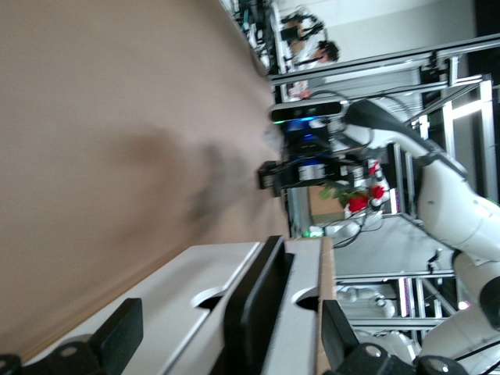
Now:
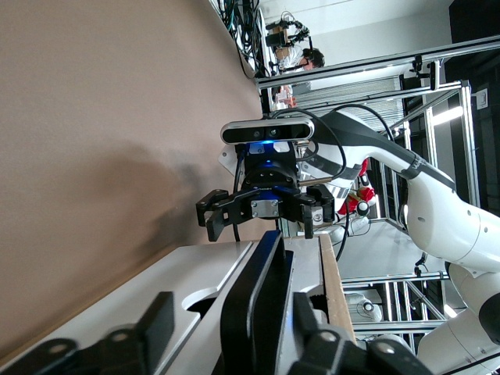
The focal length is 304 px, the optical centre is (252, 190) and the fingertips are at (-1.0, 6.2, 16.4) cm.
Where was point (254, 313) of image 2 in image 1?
[251, 314]
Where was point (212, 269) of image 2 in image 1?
[221, 268]
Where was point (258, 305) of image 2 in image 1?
[257, 306]
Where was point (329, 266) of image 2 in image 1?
[326, 269]
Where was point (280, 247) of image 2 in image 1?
[281, 250]
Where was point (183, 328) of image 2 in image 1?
[192, 324]
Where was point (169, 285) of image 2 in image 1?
[179, 285]
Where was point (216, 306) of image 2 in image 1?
[221, 304]
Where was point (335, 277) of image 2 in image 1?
[330, 281]
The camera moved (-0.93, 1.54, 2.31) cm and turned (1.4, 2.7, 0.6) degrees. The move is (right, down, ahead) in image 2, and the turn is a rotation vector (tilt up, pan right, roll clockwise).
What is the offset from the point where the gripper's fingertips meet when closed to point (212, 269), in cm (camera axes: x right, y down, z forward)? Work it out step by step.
Match in image 1: (221, 268)
Lens distortion: small
With the camera's turn undone = (221, 268) rotated by (-1.4, -2.7, -0.6) degrees = (207, 277)
Disparity in y = 277 - 269 = 8 px, too small to triangulate
Depth ≈ 29.6 cm
Right of the camera = (x - centre x) × depth / focal length = (212 - 252) × 29.6 / 304 = -3.9 cm
Down from the camera = (y - centre y) × depth / focal length = (269 - 190) × 29.6 / 304 = 7.7 cm
From the fingertips = (right, down, depth) - fingertips = (-3.9, 7.7, 29.6) - (-1.0, 6.2, 16.4) = (-2.9, 1.5, 13.2) cm
Between the fingers? no
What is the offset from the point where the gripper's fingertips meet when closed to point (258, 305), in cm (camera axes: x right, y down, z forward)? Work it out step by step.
Match in image 1: (257, 306)
Lens distortion: small
With the camera's turn undone = (257, 306) rotated by (-1.4, -2.7, -0.6) degrees = (244, 315)
Disparity in x = 244 - 258 = -14 px
Pixels from centre = 244 - 252 = -8 px
Depth = (focal length × move right - pixels from centre × move ahead) / disparity = (304 × (-0.93) - (-8) × 2.31) / (-14) = (-282.72 - (-18.48)) / (-14) = -264.24 / (-14) = 18.9 cm
Right of the camera = (x - centre x) × depth / focal length = (258 - 252) × 18.9 / 304 = 0.4 cm
Down from the camera = (y - centre y) × depth / focal length = (305 - 190) × 18.9 / 304 = 7.1 cm
From the fingertips = (right, down, depth) - fingertips = (0.4, 7.1, 18.9) - (-1.0, 6.2, 16.4) = (1.4, 0.9, 2.5) cm
Between the fingers? no
